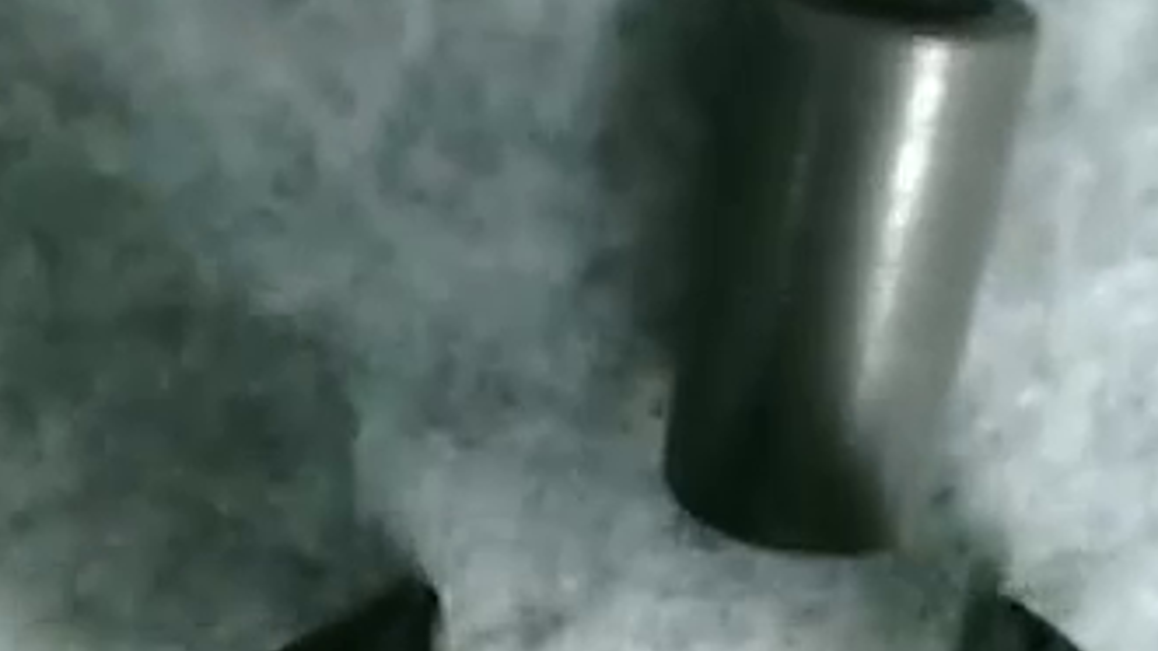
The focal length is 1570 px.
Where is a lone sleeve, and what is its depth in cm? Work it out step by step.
Position in the image: (844, 253)
Opposite edges: (693, 215), (976, 280)
Apparent span = √((976 − 693)² + (280 − 215)²) = 290 px
True span ≈ 1.9 cm
Depth = focal length × true span ÷ apparent span = 1570 × 1.9 ÷ 290 = 10.3 cm
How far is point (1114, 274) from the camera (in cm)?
11.2
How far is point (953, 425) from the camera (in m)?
0.119
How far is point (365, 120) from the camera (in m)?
0.109
